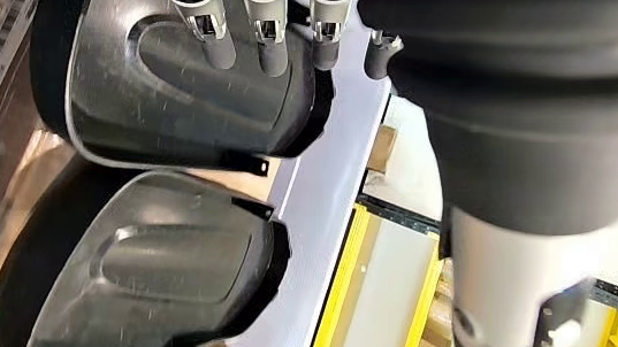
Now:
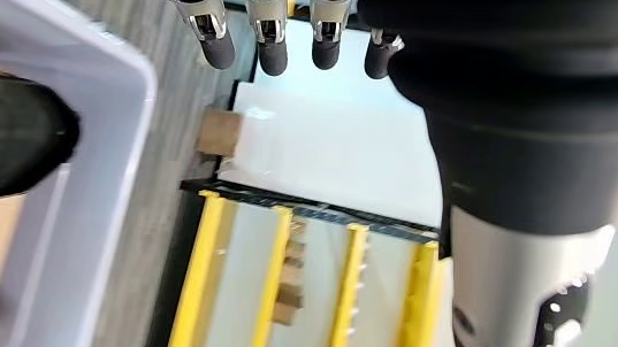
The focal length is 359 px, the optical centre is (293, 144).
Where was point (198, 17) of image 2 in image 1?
on the gripper
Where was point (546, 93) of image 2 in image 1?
on the gripper
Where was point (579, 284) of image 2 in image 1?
on the gripper
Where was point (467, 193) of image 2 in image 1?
on the gripper
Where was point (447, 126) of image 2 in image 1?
on the gripper
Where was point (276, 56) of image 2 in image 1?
on the gripper
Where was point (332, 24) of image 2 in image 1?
on the gripper
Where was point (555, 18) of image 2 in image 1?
on the gripper
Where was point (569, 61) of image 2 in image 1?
on the gripper
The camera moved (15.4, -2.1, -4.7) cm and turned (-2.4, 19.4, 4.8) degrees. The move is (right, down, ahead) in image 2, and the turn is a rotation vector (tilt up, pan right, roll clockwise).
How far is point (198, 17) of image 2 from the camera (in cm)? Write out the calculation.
In image 1: it moves with the camera, so can't triangulate
Estimated depth ≈ 14.6 cm
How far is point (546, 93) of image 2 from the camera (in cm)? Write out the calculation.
In image 1: it moves with the camera, so can't triangulate
Estimated depth ≈ 5.0 cm
